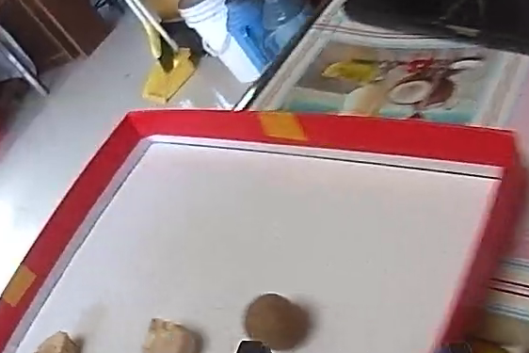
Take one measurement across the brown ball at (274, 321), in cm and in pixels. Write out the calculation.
True size ~ 2.6 cm
Edge pixels: (247, 307), (306, 337)
Size in the image = sqrt((306 - 247)**2 + (337 - 307)**2) = 66 px
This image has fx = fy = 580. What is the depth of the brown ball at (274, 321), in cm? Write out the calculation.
Distance = focal length * true size / size in the image = 580 * 2.6 / 66 = 22.8 cm
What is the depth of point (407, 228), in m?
0.24
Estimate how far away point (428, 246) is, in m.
0.23
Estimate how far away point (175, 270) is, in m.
0.28
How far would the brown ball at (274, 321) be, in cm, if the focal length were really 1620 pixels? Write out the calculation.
Distance = focal length * true size / size in the image = 1620 * 2.6 / 66 = 63.8 cm
